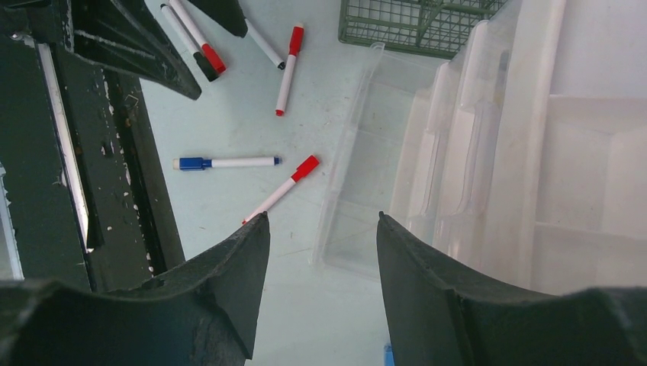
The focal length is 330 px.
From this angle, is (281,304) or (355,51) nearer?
(281,304)

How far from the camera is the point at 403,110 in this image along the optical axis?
387 mm

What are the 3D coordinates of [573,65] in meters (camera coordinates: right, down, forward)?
(0.134, -0.063, 0.176)

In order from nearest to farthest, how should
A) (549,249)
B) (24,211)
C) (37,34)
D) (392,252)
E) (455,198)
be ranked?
(392,252) → (549,249) → (455,198) → (24,211) → (37,34)

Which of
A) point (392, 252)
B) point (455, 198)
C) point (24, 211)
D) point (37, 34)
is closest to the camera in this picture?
point (392, 252)

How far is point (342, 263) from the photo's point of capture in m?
0.360

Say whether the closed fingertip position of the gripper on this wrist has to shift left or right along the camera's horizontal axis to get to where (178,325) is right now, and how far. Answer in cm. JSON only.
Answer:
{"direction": "left", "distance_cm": 2.4}

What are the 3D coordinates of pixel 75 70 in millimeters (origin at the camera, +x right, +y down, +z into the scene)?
(-275, -124, 358)

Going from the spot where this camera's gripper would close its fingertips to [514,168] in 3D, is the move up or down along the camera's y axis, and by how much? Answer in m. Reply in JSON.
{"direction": "up", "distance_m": 0.024}

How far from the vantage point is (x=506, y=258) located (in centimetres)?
15.6

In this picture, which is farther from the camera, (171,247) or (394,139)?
(394,139)

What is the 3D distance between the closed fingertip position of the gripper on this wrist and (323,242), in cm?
21.7

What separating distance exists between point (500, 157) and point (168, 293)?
0.553 feet

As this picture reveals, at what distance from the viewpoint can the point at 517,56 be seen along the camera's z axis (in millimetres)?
180

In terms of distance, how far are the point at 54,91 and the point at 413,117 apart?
399mm

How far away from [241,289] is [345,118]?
0.304m

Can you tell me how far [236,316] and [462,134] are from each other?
208 millimetres

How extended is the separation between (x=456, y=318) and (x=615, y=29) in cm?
19.5

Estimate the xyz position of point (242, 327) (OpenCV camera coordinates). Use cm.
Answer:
(-2.6, 4.4, 10.1)

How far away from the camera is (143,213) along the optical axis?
1.149 feet

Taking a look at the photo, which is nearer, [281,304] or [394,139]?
[281,304]

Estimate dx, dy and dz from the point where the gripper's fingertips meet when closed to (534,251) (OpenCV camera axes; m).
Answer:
(0.101, 0.016, 0.007)

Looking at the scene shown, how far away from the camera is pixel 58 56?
0.358 metres

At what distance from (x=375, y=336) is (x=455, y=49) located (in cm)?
35.1

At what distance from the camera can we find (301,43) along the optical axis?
1.265ft

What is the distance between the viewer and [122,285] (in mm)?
335

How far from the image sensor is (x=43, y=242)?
33.1 centimetres
